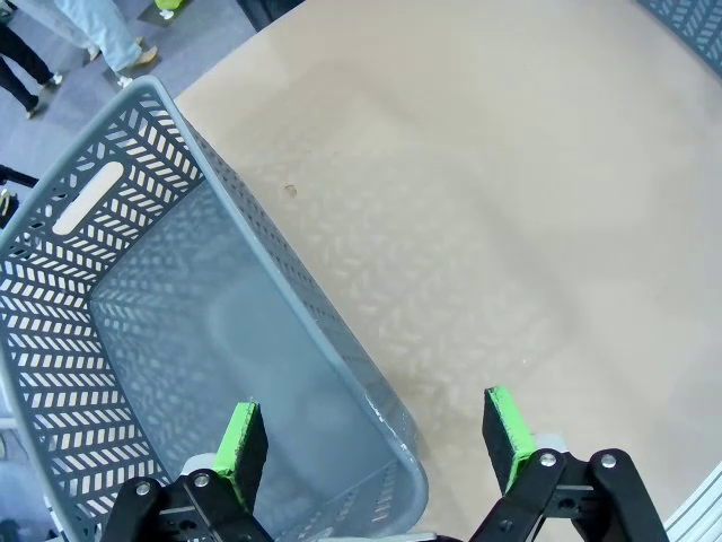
Any idea how far the bare table seen at 484,202 is from pixel 697,216? [mm]
190mm
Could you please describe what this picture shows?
A gripper with bright green pads is above a light beige table, near an empty grey-blue plastic basket, with people's legs visible in the background.
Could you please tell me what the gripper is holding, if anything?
Nothing, it's empty
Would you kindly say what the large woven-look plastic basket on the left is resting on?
The basket is on the light beige table.
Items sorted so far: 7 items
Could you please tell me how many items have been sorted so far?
7 items
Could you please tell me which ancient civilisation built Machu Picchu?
The Inca
